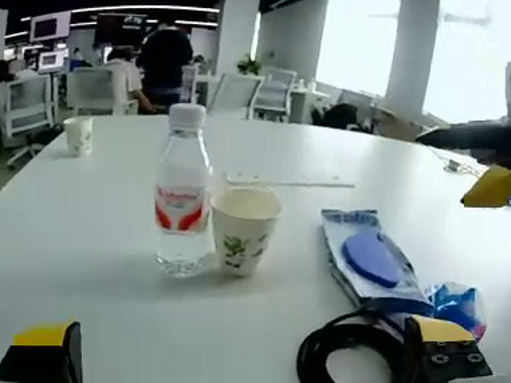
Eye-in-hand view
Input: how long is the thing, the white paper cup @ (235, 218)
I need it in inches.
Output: 3.8
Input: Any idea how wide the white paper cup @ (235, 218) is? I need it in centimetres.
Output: 5.9
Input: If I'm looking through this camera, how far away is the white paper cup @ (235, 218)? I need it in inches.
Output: 10.7
